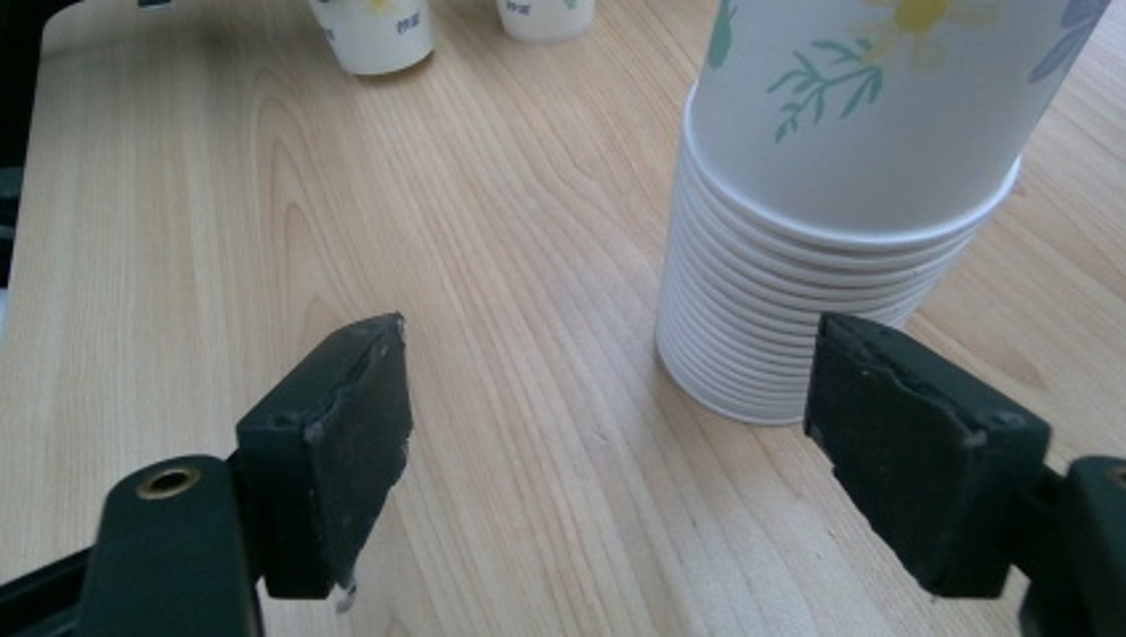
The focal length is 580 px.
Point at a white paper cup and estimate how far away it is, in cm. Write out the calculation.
Position in the image: (378, 30)
Edges: (327, 38), (431, 38)
Size in pixels = 431 - 327 = 104 px
True size ≈ 5.2 cm
Depth = focal length · true size / size in pixels = 580 · 5.2 / 104 = 29.0 cm
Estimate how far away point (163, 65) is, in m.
0.332
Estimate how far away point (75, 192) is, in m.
0.279
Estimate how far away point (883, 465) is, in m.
0.080
